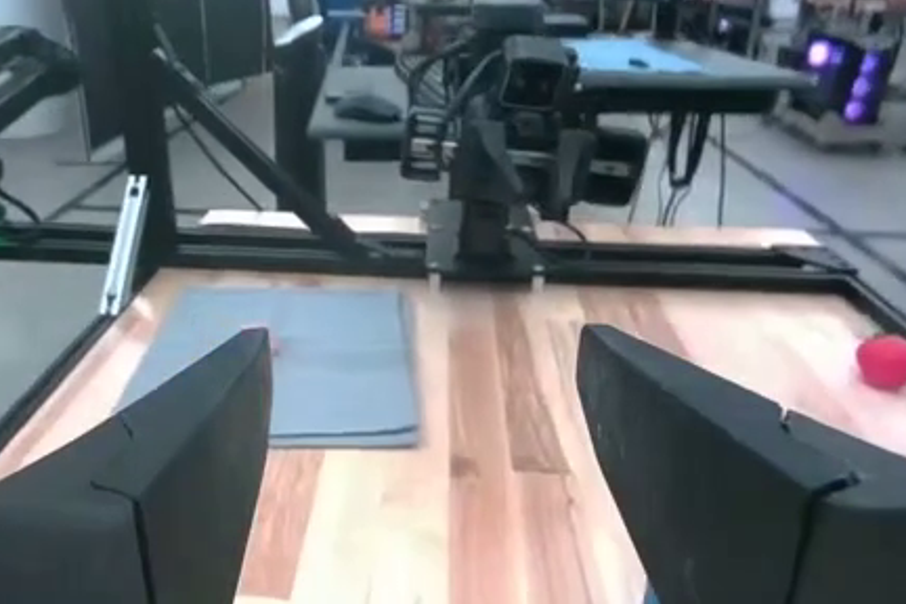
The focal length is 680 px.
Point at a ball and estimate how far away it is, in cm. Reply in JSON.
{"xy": [888, 355], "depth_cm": 54.3}
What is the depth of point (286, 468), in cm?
46.8
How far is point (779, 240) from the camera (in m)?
0.792
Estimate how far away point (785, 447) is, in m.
0.065
